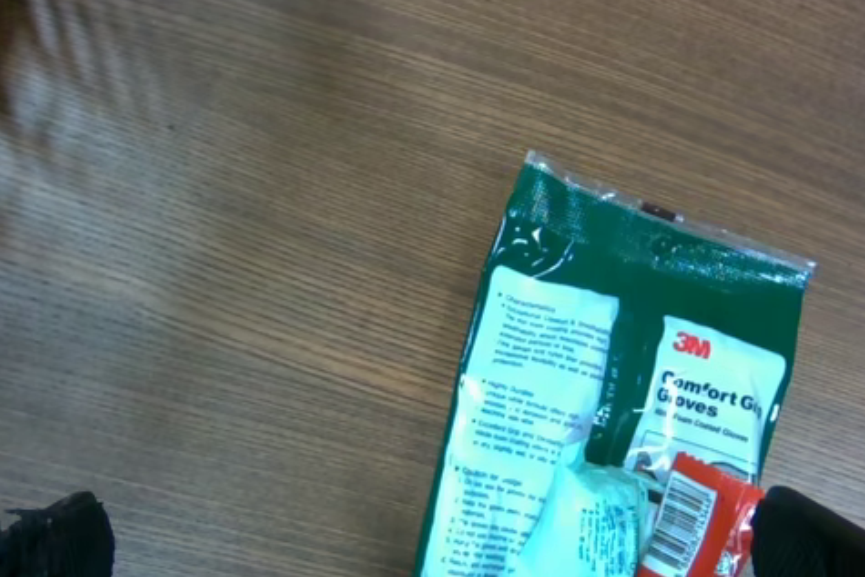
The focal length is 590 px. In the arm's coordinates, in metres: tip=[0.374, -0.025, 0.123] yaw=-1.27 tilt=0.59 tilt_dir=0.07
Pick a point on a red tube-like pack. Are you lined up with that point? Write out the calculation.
Red tube-like pack: pixel (702, 541)
Going straight down, the gripper lands at: (390, 444)
Error right in the image: about 0.097 m
Error up in the image: about -0.026 m
Image right, in the arm's axes = (cos(yaw), sin(yaw)) = (cos(-1.27), sin(-1.27)) = (0.296, -0.955)
Image up, in the arm's axes = (-sin(yaw), cos(yaw)) = (0.955, 0.296)
Move = error right * image right + error up * image up = 0.097 * (0.296, -0.955) + (-0.026) * (0.955, 0.296) = (0.004, -0.100) m
New position = tip + move = (0.374, -0.025) + (0.004, -0.100) = (0.378, -0.125) m
Length of the move = sqrt(0.004^2 + (-0.100)^2) = 0.100 m
Lined up (within 0.02 m)? 0.100 >= 0.02, so no
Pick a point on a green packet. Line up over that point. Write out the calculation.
Green packet: pixel (632, 343)
Going straight down, the gripper lands at: (390, 444)
Error right in the image: about 0.092 m
Error up in the image: about 0.041 m
Image right, in the arm's axes = (cos(yaw), sin(yaw)) = (cos(-1.27), sin(-1.27)) = (0.296, -0.955)
Image up, in the arm's axes = (-sin(yaw), cos(yaw)) = (0.955, 0.296)
Move = error right * image right + error up * image up = 0.092 * (0.296, -0.955) + 0.041 * (0.955, 0.296) = (0.066, -0.076) m
New position = tip + move = (0.374, -0.025) + (0.066, -0.076) = (0.440, -0.101) m
Length of the move = sqrt(0.066^2 + (-0.076)^2) = 0.101 m
Lined up before moving (within 0.02 m)? 0.101 >= 0.02, so no
